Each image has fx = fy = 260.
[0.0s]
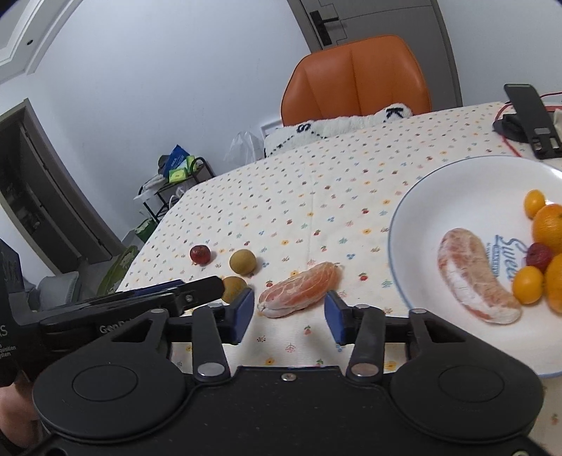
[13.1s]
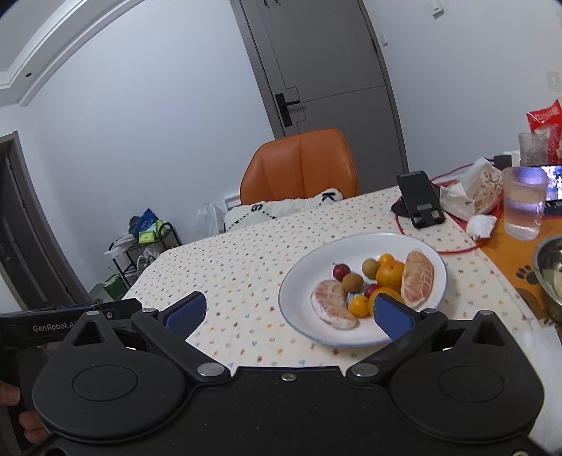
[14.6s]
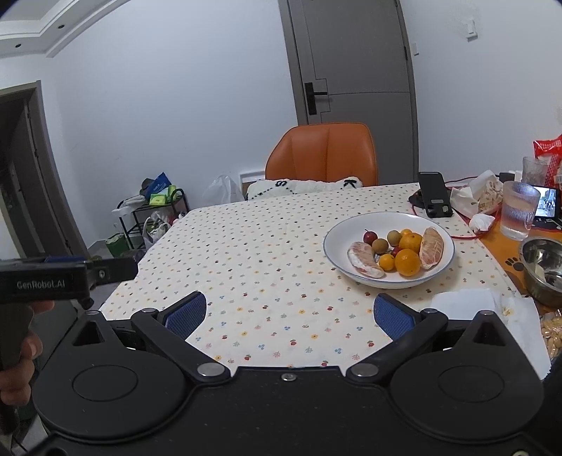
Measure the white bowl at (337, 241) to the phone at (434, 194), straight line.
Approximately 0.27 metres

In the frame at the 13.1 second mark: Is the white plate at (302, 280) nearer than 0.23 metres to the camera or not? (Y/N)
N

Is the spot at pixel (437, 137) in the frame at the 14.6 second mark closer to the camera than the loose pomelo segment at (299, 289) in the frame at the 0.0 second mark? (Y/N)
N

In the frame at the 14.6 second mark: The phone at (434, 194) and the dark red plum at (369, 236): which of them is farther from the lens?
The phone

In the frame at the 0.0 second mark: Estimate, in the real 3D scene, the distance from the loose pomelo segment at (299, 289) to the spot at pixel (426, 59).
Approximately 1.70 metres

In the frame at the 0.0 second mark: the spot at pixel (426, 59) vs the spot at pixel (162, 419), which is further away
The spot at pixel (426, 59)

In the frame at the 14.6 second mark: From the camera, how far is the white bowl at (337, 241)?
Approximately 0.43 metres

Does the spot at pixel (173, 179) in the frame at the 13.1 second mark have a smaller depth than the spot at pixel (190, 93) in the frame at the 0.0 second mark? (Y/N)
N

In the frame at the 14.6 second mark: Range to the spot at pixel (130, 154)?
Approximately 1.91 metres

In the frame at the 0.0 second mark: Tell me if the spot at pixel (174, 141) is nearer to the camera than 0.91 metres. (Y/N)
N

